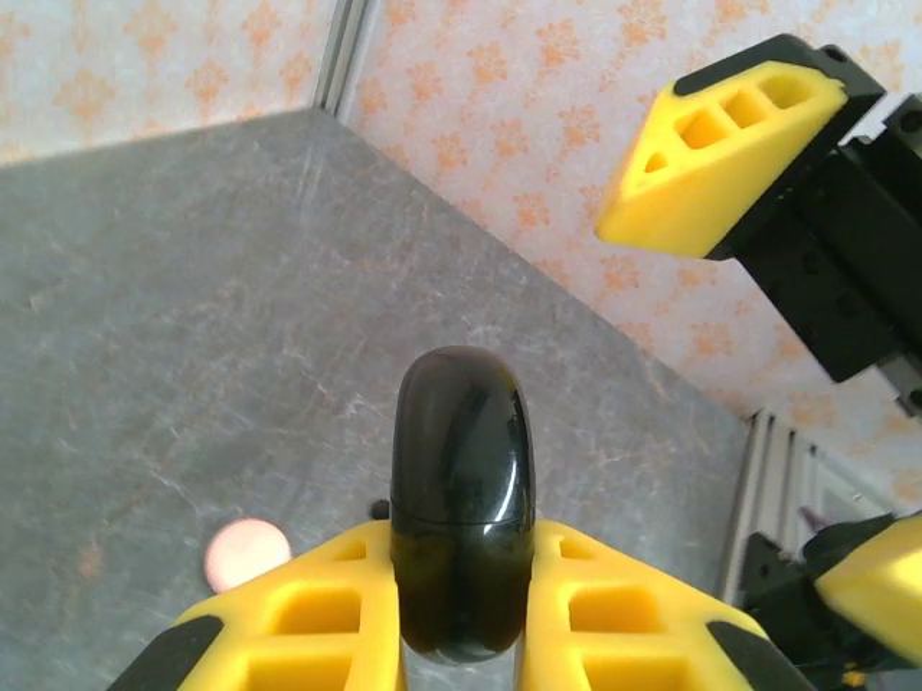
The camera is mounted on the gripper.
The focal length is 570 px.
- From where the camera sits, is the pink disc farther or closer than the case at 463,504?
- Farther
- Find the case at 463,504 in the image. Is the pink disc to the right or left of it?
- Left
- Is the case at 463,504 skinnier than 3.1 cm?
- Yes
